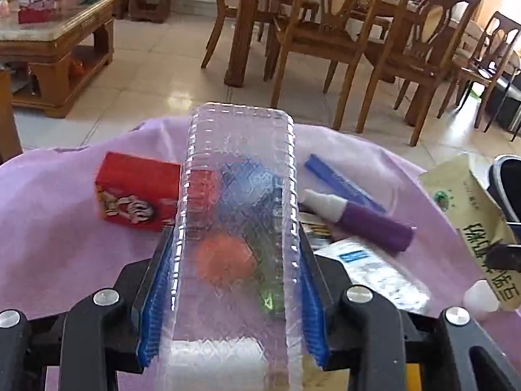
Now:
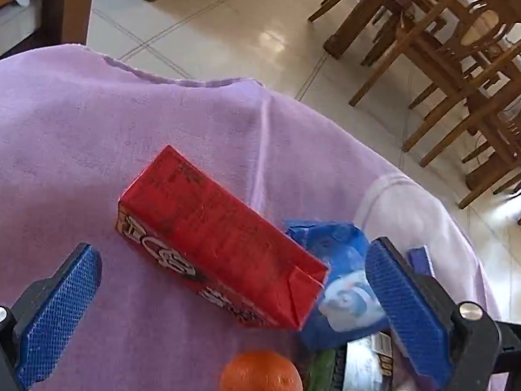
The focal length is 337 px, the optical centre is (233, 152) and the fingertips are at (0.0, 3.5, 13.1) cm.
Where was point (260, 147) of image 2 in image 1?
[168, 147]
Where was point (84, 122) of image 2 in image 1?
[63, 175]
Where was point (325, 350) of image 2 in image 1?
[259, 229]
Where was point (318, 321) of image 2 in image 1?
[239, 206]
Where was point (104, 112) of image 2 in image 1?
[72, 167]
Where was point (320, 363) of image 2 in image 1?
[258, 235]
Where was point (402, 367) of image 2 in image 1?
[340, 230]
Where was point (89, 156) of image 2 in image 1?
[74, 189]
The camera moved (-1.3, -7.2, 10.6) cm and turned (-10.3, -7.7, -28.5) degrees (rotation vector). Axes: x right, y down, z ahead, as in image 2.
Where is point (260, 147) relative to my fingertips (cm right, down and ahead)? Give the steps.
Same point in image 1: (168, 147)
Lens distortion: small
Corrected for the turn = (168, 147) rotated by (10.3, 7.7, 28.5) degrees = (237, 69)
Parallax in y = 69 - 147 = -78 px
Pixels from centre = 69 - 152 = -83 px
Depth = (focal length * move down - pixels from centre * move ahead) / parallax = (337 * (-7.2) - (-83) * 10.6) / (-78) = (-2426.4 - (-879.8)) / (-78) = -1546.6 / (-78) = 19.8 cm
Right of the camera = (x - centre x) * depth / focal length = (260 - 233) * 19.8 / 337 = 1.6 cm
Down from the camera = (y - centre y) * depth / focal length = (147 - 152) * 19.8 / 337 = -0.3 cm
Offset = (right, down, depth) - fingertips = (1.6, -0.3, 19.8) - (0.0, 3.5, 13.1) = (1.6, -3.8, 6.7) cm
Is that point where the fingertips would close? no
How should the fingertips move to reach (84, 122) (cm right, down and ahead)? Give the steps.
Same point in image 1: (63, 175)
Lens distortion: too large to triangulate
Depth by eye ~ 15.9 cm
Right of the camera ~ -7.6 cm
Down from the camera ~ -1.5 cm
Offset = (right, down, depth) - fingertips = (-7.6, -1.5, 15.9) - (0.0, 3.5, 13.1) = (-7.6, -5.0, 2.8) cm
Is that point where the fingertips would close? no
